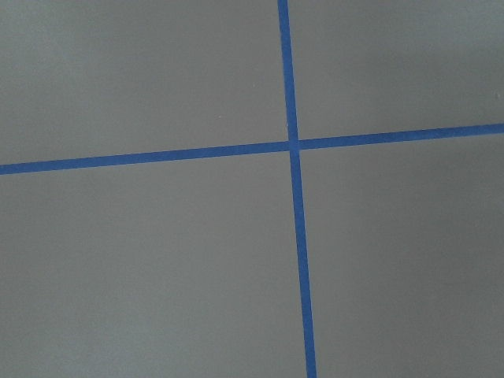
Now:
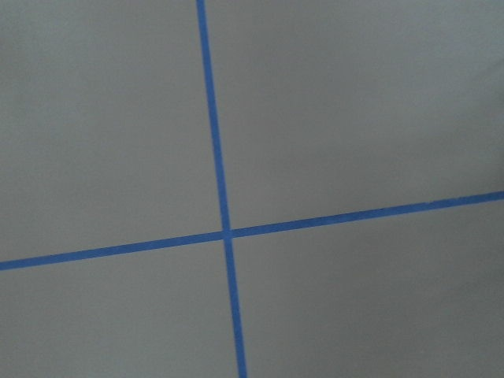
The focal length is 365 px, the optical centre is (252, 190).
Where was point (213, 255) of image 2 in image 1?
[275, 168]
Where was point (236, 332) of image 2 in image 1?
[297, 255]
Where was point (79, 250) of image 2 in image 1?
[121, 154]
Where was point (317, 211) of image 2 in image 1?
[400, 124]
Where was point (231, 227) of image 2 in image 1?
[299, 138]
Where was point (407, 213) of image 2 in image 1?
out of view
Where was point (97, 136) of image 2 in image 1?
[145, 20]
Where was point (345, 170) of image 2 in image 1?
[436, 78]
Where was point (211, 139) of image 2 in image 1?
[281, 32]
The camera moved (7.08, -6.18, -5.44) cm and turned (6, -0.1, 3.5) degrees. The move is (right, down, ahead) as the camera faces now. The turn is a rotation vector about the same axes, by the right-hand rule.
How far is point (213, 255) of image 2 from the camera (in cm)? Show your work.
In image 1: (275, 168)
Lens distortion: small
With the camera's turn undone = (275, 168) rotated by (-6, 0.1, -3.5) degrees = (275, 205)
Parallax in x = 275 - 213 = 62 px
Pixels from centre = 275 - 252 = 23 px
Depth = (focal length * move right - pixels from centre * move ahead) / parallax = (365 * 7.08 - 23 * (-5.44)) / 62 = (2584.2 - (-125.12)) / 62 = 2709.32 / 62 = 43.7 cm
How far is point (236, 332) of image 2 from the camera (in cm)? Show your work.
In image 1: (297, 255)
Lens distortion: small
With the camera's turn undone = (297, 255) rotated by (-6, 0.1, -3.5) degrees = (304, 292)
Parallax in x = 304 - 236 = 68 px
Pixels from centre = 304 - 252 = 52 px
Depth = (focal length * move right - pixels from centre * move ahead) / parallax = (365 * 7.08 - 52 * (-5.44)) / 68 = (2584.2 - (-282.88)) / 68 = 2867.08 / 68 = 42.2 cm
